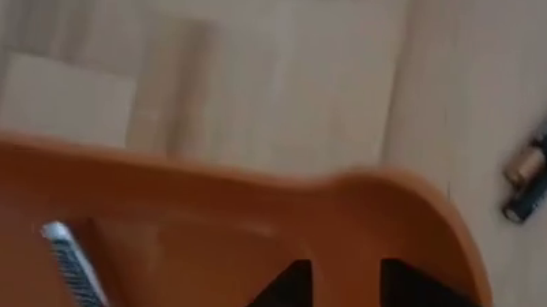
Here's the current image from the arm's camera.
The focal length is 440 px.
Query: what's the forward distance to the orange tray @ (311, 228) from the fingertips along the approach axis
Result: 4.4 centimetres
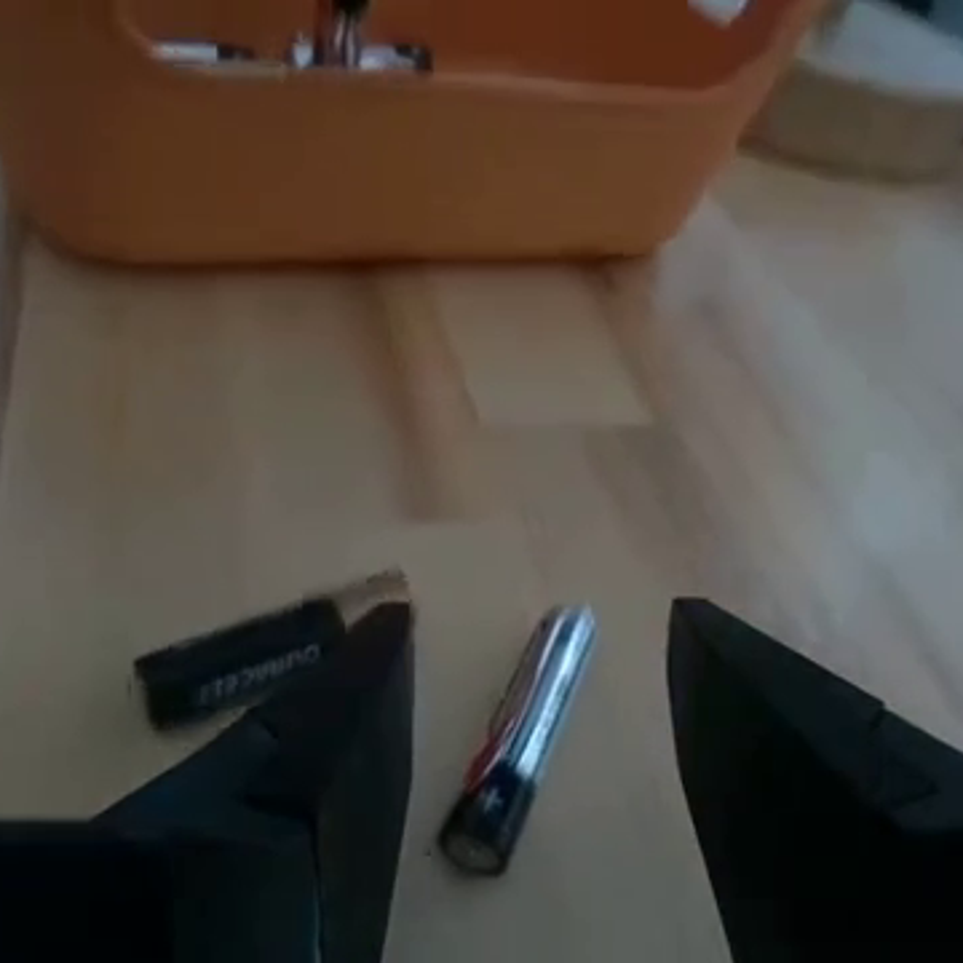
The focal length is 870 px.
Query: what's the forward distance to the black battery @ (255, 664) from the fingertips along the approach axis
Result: 1.3 centimetres
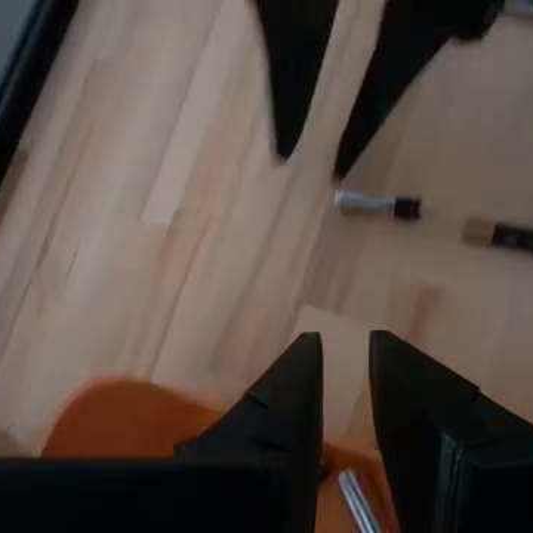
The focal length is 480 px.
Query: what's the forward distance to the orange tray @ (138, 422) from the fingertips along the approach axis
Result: 7.9 centimetres
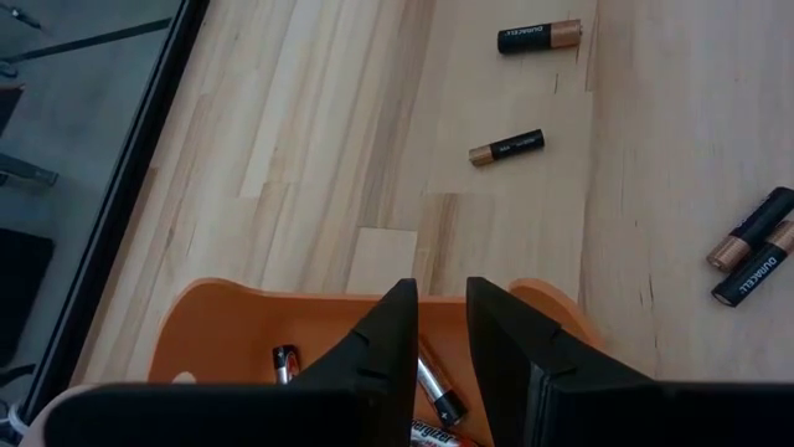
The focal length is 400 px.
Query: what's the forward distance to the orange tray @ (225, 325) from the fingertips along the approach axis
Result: 9.2 centimetres
